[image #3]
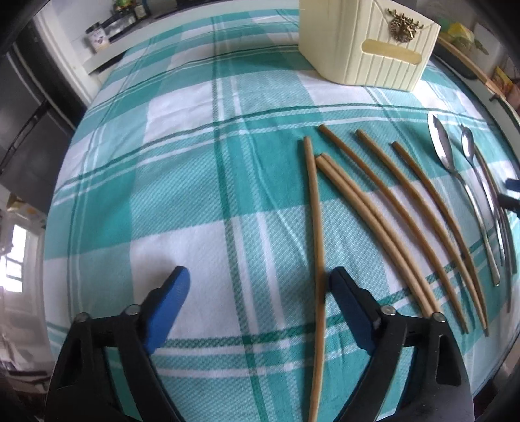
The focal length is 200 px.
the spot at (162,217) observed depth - 13.8 cm
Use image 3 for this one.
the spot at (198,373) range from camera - 9.7 cm
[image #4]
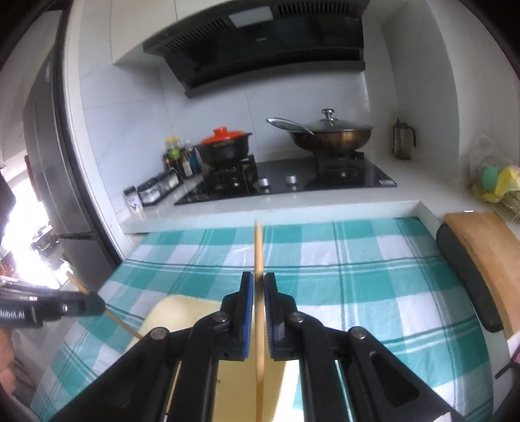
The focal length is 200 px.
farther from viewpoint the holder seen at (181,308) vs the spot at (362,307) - the spot at (362,307)
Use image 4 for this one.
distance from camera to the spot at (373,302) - 27.4 cm
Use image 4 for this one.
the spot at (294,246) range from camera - 45.0 cm
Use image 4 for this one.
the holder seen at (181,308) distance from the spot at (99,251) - 87.6 cm
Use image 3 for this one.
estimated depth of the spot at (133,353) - 4.5 cm
